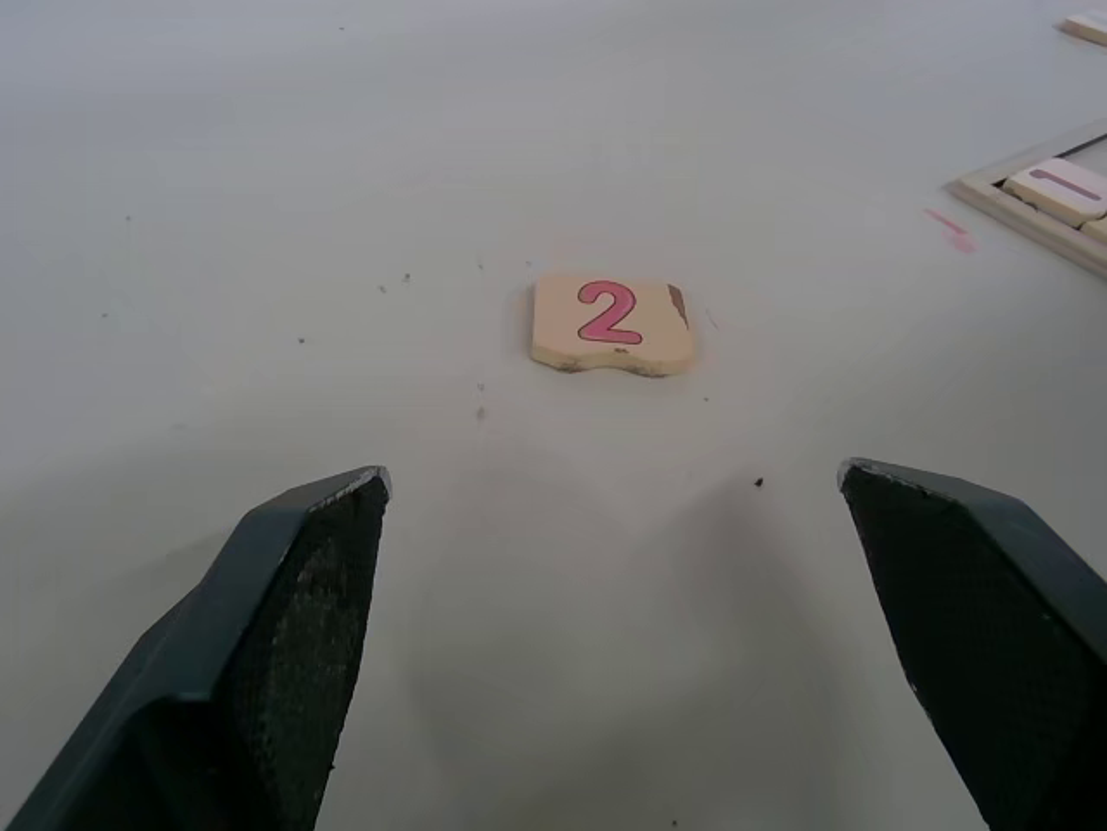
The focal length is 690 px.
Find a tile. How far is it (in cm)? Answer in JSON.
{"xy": [597, 321], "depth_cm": 15.6}
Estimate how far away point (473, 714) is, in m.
0.098
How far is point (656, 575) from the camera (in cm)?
11.7
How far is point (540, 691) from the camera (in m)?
0.102
